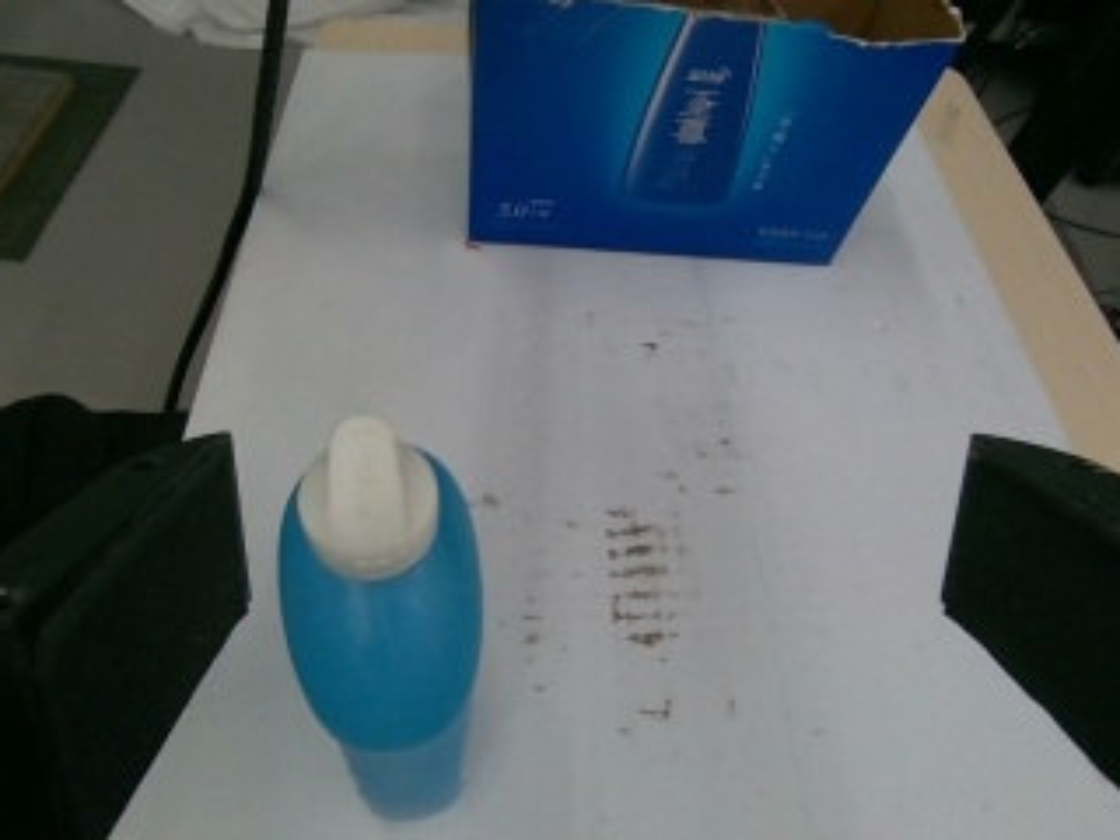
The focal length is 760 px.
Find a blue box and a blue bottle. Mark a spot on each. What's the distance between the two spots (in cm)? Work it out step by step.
Blue box: pixel (691, 131), depth ≈ 42.7 cm
Blue bottle: pixel (379, 551), depth ≈ 17.3 cm
Difference in the image plane ≈ 23.0 cm
Depth difference = 42.7 - 17.3 = 25.4 cm
Total distance = √(difference in the image plane² + depth difference²) = √(23.0² + 25.4²) = 34.3 cm
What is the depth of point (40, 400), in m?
0.518
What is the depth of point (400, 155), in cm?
54.6
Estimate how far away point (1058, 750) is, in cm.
34.3
